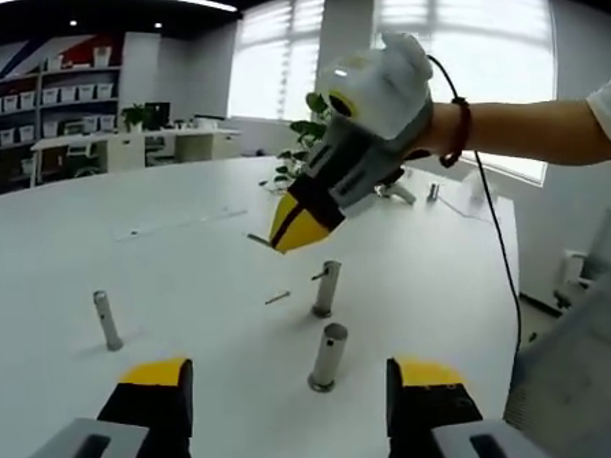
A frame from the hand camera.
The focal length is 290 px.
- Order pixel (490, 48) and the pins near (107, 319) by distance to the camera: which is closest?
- the pins near (107, 319)
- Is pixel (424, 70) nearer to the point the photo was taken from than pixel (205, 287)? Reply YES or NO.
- YES
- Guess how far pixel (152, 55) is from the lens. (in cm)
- about 410.2 centimetres
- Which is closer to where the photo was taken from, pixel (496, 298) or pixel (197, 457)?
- pixel (197, 457)
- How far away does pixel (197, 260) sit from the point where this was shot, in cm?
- about 40.8 centimetres
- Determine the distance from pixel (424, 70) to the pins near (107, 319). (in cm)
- about 32.1 centimetres
